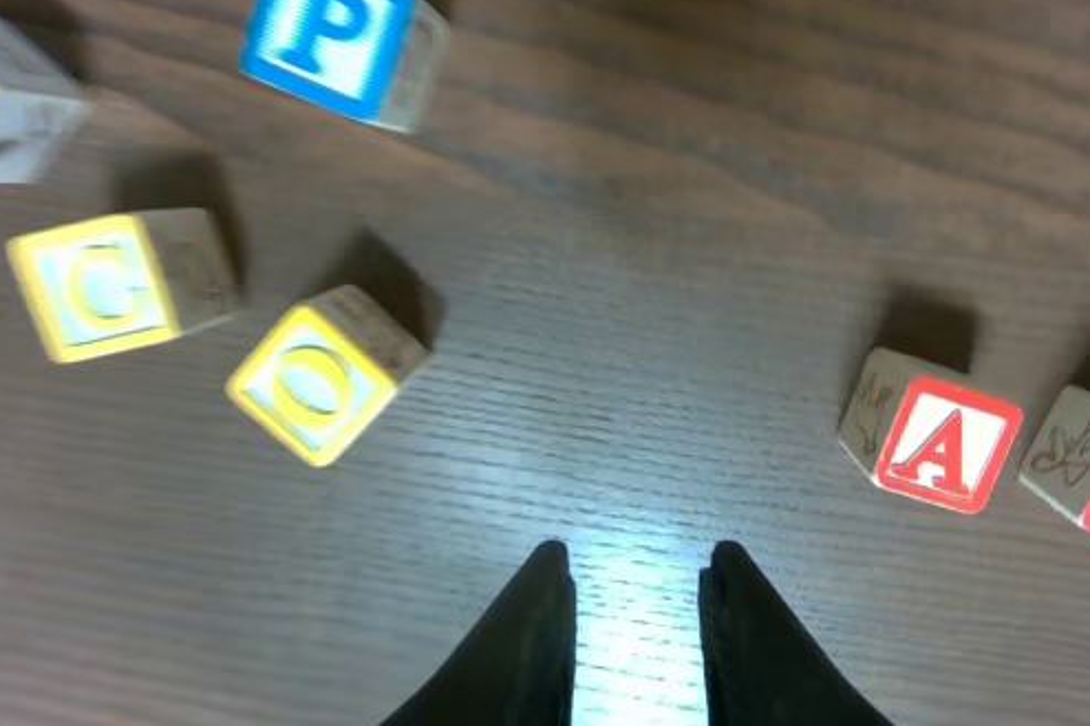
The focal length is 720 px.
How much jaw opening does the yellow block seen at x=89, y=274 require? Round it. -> 3 cm
